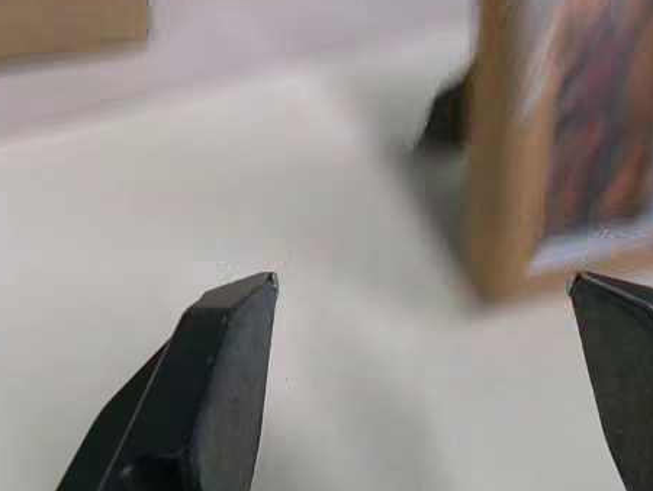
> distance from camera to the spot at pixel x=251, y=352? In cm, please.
8.4 centimeters
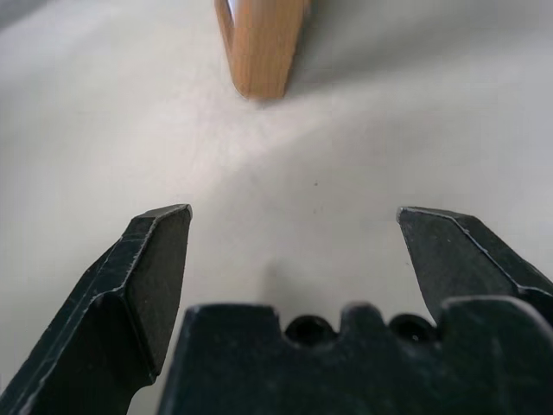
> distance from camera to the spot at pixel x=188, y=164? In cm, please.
17.4 centimeters
